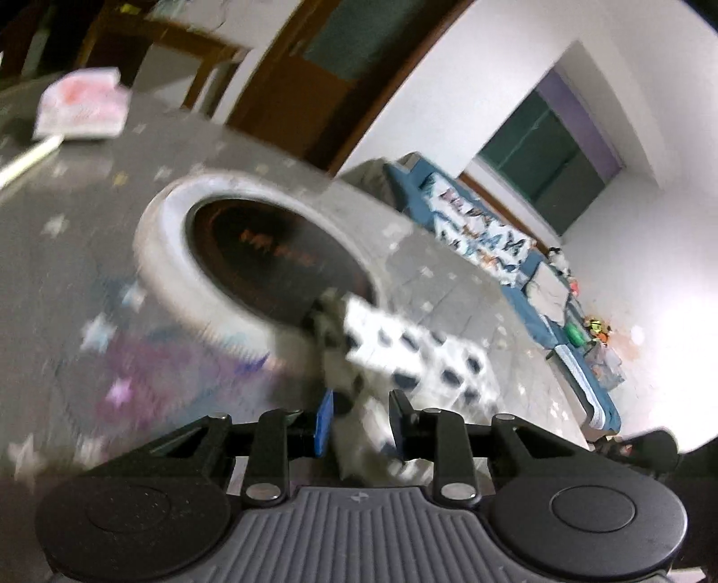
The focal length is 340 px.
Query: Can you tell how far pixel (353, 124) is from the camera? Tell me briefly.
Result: Pixel (353, 124) has a depth from the camera of 2.19 m.
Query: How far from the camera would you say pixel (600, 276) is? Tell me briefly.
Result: Seen from the camera, pixel (600, 276) lies at a depth of 2.90 m.
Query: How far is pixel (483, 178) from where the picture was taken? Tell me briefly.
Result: Looking through the camera, pixel (483, 178) is about 2.75 m away.
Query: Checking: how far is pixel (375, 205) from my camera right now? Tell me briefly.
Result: The range from the camera to pixel (375, 205) is 0.69 m.
